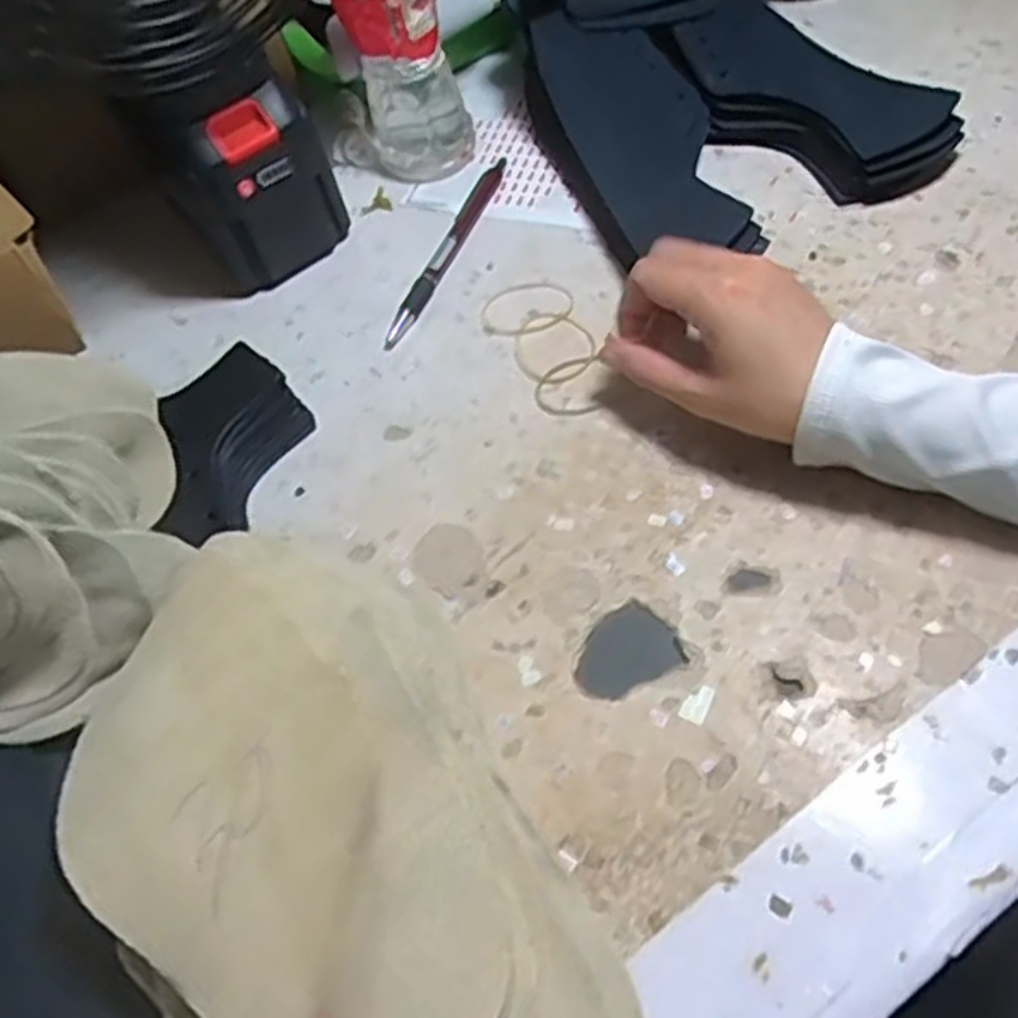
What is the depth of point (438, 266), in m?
0.527
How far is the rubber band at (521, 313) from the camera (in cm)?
50.0
